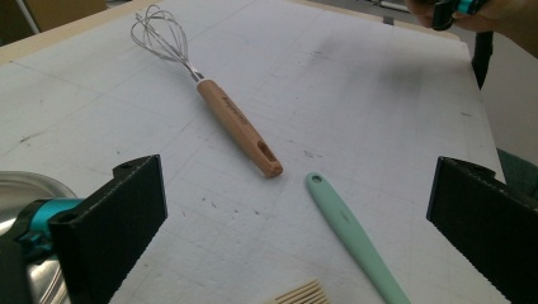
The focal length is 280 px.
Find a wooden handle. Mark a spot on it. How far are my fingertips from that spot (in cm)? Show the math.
Where the fingertips would meet: at (292, 169), depth ~ 11.4 cm
Wooden handle: at (232, 118), depth ~ 23.5 cm
Ahead = object depth - fingertip depth = 23.5 - 11.4 = 12.1 cm
Right of the fingertips ~ -4.1 cm
Down from the fingertips ~ -3.6 cm
Total distance = sqrt(ahead**2 + right**2 + down**2) = sqrt(12.1**2 + (-4.1)**2 + (-3.6)**2) = 13.3 cm
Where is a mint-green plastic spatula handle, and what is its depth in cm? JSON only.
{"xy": [343, 221], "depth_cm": 18.8}
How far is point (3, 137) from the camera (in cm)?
22.3
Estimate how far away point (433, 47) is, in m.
0.43
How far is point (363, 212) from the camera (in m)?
0.20
